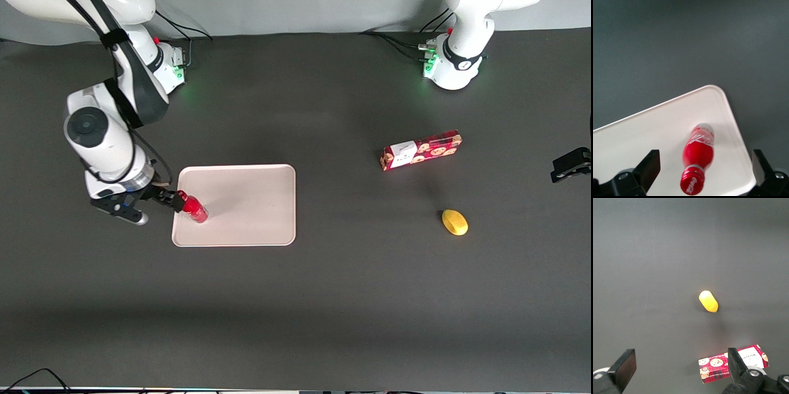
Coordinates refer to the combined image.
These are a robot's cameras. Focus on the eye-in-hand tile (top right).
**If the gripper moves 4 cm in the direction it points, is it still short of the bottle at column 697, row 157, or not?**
Yes.

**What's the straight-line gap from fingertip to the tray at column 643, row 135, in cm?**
About 26 cm.

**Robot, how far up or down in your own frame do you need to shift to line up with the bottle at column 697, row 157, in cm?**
4 cm down.

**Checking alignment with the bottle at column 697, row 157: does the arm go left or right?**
Left.

